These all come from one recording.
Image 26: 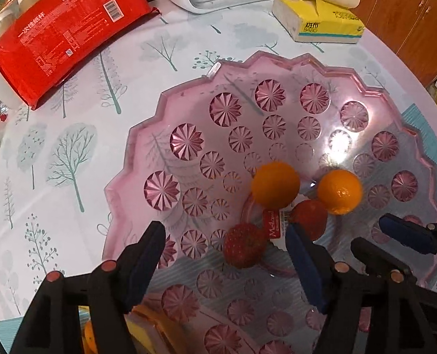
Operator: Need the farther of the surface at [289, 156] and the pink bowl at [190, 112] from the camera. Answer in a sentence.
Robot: Between the surface at [289, 156] and the pink bowl at [190, 112], the object deeper in the scene is the surface at [289, 156].
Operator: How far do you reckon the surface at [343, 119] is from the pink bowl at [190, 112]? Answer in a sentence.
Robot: From the surface at [343, 119] to the pink bowl at [190, 112] it is 0.142 meters.
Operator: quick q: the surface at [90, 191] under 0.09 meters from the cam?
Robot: no
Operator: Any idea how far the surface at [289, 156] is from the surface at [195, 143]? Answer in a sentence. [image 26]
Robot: Between the surface at [289, 156] and the surface at [195, 143], the distance is 0.089 meters.
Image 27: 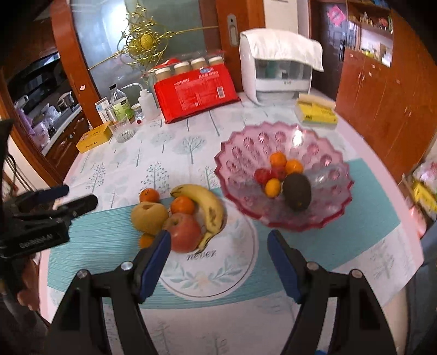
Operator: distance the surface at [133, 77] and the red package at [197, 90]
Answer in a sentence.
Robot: The real-world distance between the surface at [133, 77] and the red package at [197, 90] is approximately 0.343 meters.
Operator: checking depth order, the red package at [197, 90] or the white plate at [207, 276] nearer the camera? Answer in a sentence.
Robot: Of the red package at [197, 90] and the white plate at [207, 276], the lower depth value goes to the white plate.
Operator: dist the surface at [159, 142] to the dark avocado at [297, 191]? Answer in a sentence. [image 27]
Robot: The vector from the surface at [159, 142] to the dark avocado at [297, 191] has a length of 0.418 meters.
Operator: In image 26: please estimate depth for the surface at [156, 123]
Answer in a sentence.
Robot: Looking through the camera, the surface at [156, 123] is about 0.144 meters away.
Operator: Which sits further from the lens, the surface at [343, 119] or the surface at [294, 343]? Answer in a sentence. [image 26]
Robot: Given the surface at [294, 343] and the surface at [343, 119], the farther one from the lens is the surface at [343, 119].
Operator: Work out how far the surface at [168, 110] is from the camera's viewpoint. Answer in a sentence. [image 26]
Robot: From where the picture was taken, the surface at [168, 110] is about 0.147 meters away.
